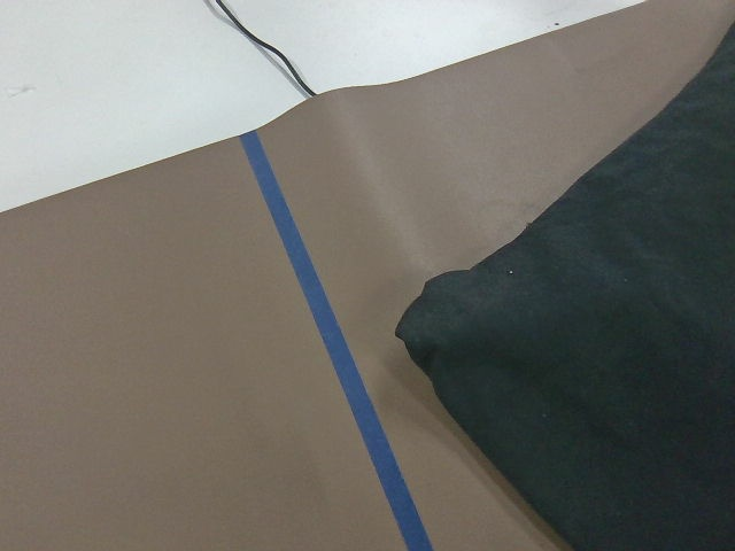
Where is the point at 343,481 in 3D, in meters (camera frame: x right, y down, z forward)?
(-0.011, 0.091, 0.238)

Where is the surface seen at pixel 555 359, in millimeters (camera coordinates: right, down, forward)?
(85, 37, 242)

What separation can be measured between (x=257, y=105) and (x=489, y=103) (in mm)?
208

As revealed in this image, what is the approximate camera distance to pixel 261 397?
25.2cm

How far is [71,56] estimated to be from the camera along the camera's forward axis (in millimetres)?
457

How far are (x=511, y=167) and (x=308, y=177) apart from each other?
0.377 feet

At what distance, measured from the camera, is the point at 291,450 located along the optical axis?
0.243 meters

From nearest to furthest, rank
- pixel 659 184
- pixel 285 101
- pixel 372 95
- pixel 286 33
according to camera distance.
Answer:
pixel 659 184, pixel 372 95, pixel 285 101, pixel 286 33

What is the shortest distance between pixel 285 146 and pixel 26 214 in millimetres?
144

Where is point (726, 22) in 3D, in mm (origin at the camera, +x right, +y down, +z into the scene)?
(236, -169, 348)

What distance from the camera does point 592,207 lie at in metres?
0.277

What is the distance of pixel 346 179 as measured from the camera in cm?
29.7

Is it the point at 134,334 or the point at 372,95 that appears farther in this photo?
the point at 372,95

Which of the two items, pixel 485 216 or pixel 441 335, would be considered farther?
pixel 485 216

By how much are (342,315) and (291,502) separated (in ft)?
0.293

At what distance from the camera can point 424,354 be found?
0.246 metres

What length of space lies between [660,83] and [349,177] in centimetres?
20.4

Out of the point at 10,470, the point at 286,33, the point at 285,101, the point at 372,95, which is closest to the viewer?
the point at 10,470

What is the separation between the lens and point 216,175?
298 mm

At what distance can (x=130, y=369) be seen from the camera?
0.842 ft

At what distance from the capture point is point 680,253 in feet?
0.860

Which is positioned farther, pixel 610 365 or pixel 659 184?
pixel 659 184

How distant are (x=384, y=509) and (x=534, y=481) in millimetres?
66
